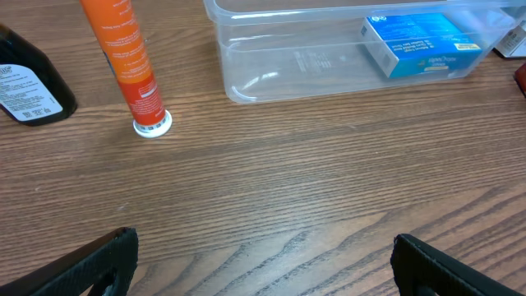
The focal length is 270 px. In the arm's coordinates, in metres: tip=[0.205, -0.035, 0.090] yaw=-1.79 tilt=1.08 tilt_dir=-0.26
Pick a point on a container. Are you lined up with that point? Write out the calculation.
Container: at (294, 54)
Where the gripper would land if lowered straight down: (252, 287)
Error right in the image ≈ 0.030 m
Error up in the image ≈ 0.170 m
Image right, in the arm's axes = (cos(yaw), sin(yaw)) = (cos(-1.79), sin(-1.79)) = (-0.217, -0.976)
Image up, in the arm's axes = (-sin(yaw), cos(yaw)) = (0.976, -0.217)
Move = error right * image right + error up * image up = 0.030 * (-0.217, -0.976) + 0.170 * (0.976, -0.217) = (0.159, -0.066) m
New position = tip + move = (0.205, -0.035) + (0.159, -0.066) = (0.364, -0.101) m
Distance to move = sqrt(0.159^2 + (-0.066)^2) = 0.172 m
Lined up (within 0.02 m)? 0.172 >= 0.02, so no
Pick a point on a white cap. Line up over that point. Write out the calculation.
White cap: at (154, 131)
Where the gripper would land if lowered straight down: (252, 287)
Error right in the image ≈ -0.091 m
Error up in the image ≈ 0.122 m
Image right, in the arm's axes = (cos(yaw), sin(yaw)) = (cos(-1.79), sin(-1.79)) = (-0.217, -0.976)
Image up, in the arm's axes = (-sin(yaw), cos(yaw)) = (0.976, -0.217)
Move = error right * image right + error up * image up = -0.091 * (-0.217, -0.976) + 0.122 * (0.976, -0.217) = (0.139, 0.062) m
New position = tip + move = (0.205, -0.035) + (0.139, 0.062) = (0.344, 0.027) m
Distance to move = sqrt(0.139^2 + 0.062^2) = 0.152 m
Lined up already (within 0.02 m)? 0.152 >= 0.02, so no
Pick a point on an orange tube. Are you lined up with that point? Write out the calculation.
Orange tube: at (110, 13)
Where the gripper would land if lowered straight down: (252, 287)
Error right in the image ≈ -0.090 m
Error up in the image ≈ 0.127 m
Image right, in the arm's axes = (cos(yaw), sin(yaw)) = (cos(-1.79), sin(-1.79)) = (-0.217, -0.976)
Image up, in the arm's axes = (-sin(yaw), cos(yaw)) = (0.976, -0.217)
Move = error right * image right + error up * image up = -0.090 * (-0.217, -0.976) + 0.127 * (0.976, -0.217) = (0.143, 0.060) m
New position = tip + move = (0.205, -0.035) + (0.143, 0.060) = (0.348, 0.025) m
Distance to move = sqrt(0.143^2 + 0.060^2) = 0.155 m
Lined up (within 0.02 m)? 0.155 >= 0.02, so no
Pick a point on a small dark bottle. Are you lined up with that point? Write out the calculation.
Small dark bottle: at (37, 98)
Where the gripper would land if lowered straight down: (252, 287)
Error right in the image ≈ -0.186 m
Error up in the image ≈ 0.136 m
Image right, in the arm's axes = (cos(yaw), sin(yaw)) = (cos(-1.79), sin(-1.79)) = (-0.217, -0.976)
Image up, in the arm's axes = (-sin(yaw), cos(yaw)) = (0.976, -0.217)
Move = error right * image right + error up * image up = -0.186 * (-0.217, -0.976) + 0.136 * (0.976, -0.217) = (0.173, 0.152) m
New position = tip + move = (0.205, -0.035) + (0.173, 0.152) = (0.378, 0.117) m
Distance to move = sqrt(0.173^2 + 0.152^2) = 0.230 m
Lined up (within 0.02 m)? 0.230 >= 0.02, so no
